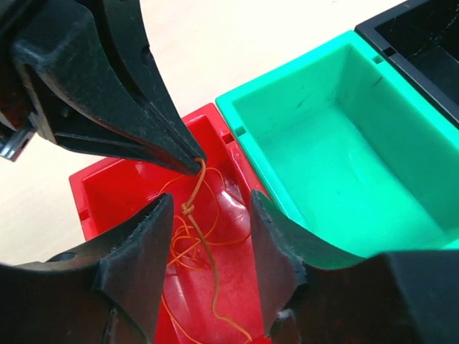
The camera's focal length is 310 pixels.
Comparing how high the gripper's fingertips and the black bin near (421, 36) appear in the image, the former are lower.
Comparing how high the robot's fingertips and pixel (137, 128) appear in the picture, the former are lower.
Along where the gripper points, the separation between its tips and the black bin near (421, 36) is 16.9 cm.
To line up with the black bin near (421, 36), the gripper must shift right.
